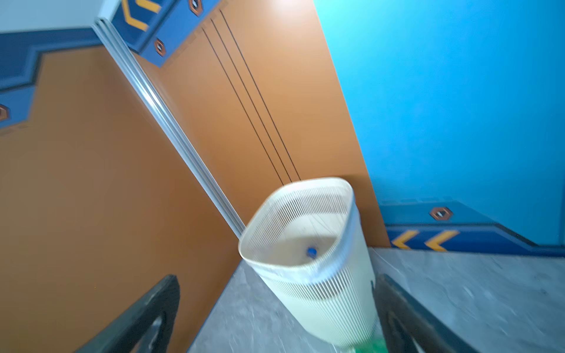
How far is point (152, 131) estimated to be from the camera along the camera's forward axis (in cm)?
72.6

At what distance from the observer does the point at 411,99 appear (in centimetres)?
39.9

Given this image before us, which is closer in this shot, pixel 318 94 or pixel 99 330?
pixel 318 94

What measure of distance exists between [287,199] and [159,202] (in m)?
0.466

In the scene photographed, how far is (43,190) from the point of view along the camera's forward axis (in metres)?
0.505

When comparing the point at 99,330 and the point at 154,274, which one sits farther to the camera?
the point at 154,274

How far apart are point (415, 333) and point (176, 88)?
2.552 feet

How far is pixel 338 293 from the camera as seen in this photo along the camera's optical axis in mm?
366

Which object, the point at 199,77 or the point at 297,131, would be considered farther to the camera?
the point at 199,77

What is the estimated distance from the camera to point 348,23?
1.245ft

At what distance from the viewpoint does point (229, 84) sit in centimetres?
56.7

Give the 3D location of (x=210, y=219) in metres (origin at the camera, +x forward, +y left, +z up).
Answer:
(0.850, 0.279, -0.194)

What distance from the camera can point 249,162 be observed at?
0.702 metres

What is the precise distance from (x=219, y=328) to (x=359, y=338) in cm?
45.6

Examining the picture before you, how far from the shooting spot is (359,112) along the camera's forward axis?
0.455m

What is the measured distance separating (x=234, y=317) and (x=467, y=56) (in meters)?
0.858

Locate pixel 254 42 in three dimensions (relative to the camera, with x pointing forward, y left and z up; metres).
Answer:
(0.475, 0.050, 0.289)

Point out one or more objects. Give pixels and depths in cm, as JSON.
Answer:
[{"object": "blue cap", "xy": [311, 251], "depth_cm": 61.9}]
